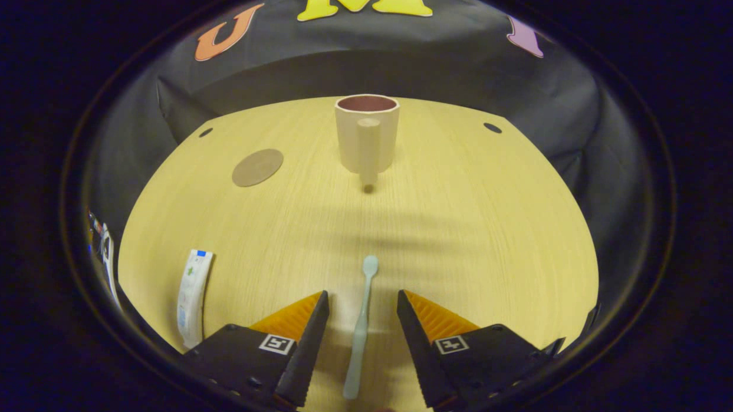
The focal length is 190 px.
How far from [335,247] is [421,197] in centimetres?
12.4

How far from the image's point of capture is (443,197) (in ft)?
0.762

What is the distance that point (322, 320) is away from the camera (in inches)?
4.35

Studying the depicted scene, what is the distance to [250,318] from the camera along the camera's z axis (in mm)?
131

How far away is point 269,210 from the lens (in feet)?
0.718

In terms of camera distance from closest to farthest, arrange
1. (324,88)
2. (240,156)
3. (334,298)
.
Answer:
(334,298)
(240,156)
(324,88)

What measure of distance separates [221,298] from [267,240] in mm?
96

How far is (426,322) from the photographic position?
0.090m

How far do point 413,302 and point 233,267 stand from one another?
187 mm

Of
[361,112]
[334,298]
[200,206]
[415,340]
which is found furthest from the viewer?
[200,206]

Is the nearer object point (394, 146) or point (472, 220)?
point (472, 220)

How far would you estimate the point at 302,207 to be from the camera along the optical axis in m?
0.221

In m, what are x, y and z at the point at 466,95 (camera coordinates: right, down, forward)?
(0.294, -0.380, 0.432)

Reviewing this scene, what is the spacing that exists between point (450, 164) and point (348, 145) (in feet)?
0.521

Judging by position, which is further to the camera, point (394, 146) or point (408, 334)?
point (394, 146)

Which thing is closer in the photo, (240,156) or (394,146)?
(394,146)

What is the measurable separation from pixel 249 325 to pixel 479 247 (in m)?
0.259

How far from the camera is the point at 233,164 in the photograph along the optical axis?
0.287 meters

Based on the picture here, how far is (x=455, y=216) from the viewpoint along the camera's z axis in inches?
8.39

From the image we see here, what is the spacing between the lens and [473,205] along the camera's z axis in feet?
0.736

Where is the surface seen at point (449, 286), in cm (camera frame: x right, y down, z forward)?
(8.0, 8.4, 15.8)

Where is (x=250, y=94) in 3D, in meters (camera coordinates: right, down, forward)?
(-0.378, -0.442, 0.461)
